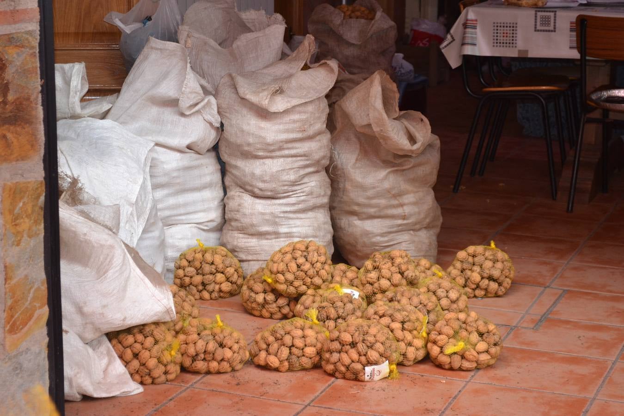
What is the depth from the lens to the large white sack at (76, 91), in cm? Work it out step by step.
Opposite edges: (55, 94), (117, 94)
True size parallel to the image plane ~ 19.9 cm
Size in pixels = 117 - 55 = 62 px
Focal length ~ 850 px
Distance = focal length * true size / size in pixels = 850 * 19.9 / 62 = 272.8 cm
